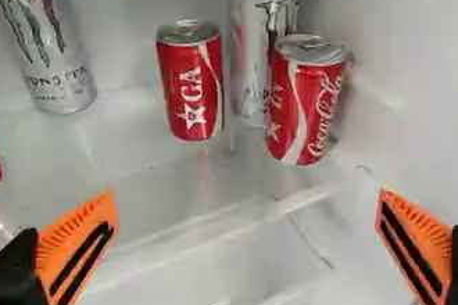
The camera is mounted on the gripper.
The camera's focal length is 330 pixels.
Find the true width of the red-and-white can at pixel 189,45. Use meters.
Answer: 0.05 meters
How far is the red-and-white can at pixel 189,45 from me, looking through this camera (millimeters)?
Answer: 267 millimeters
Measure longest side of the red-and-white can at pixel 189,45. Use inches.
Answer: 4 inches
